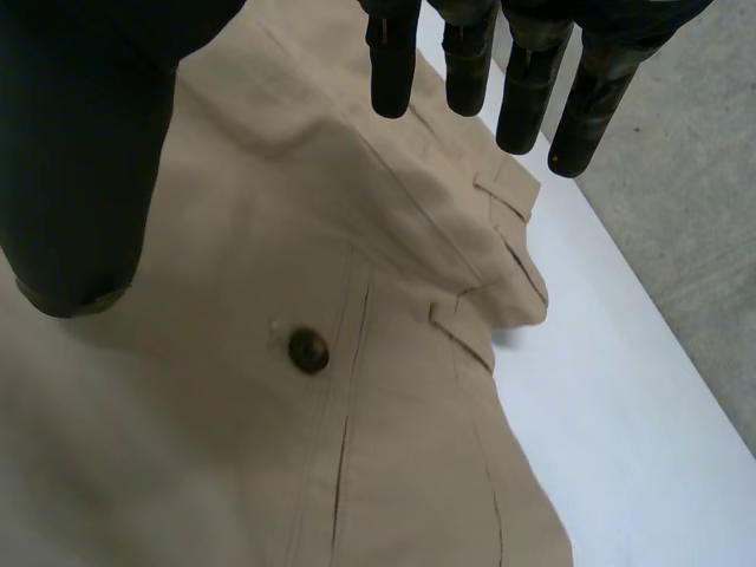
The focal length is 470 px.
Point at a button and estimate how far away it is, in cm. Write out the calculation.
Location: (308, 353)
Opposite edges: (308, 328), (308, 373)
Size in pixels = 373 − 328 = 45 px
True size ≈ 2.0 cm
Distance from the camera = focal length × true size / size in pixels = 470 × 2.0 / 45 = 20.9 cm
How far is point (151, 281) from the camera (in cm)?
17.4
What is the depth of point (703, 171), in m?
0.55
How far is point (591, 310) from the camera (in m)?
0.42
